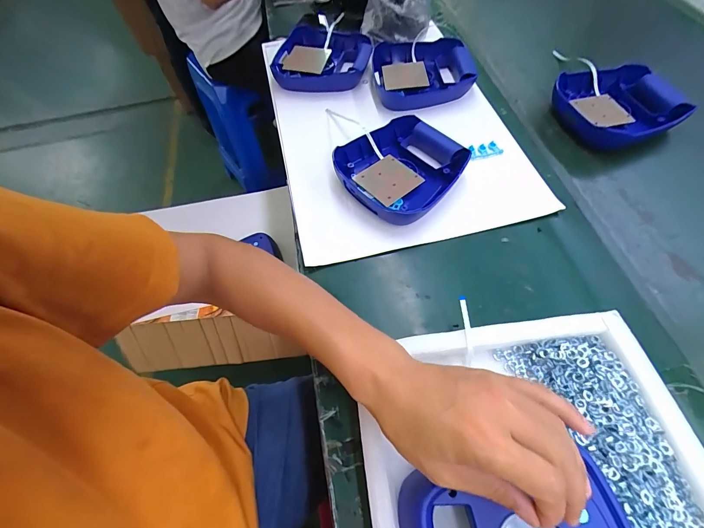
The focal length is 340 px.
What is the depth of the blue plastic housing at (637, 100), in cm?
57.5
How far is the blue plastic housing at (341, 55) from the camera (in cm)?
68.9
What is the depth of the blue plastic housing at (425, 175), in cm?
51.9
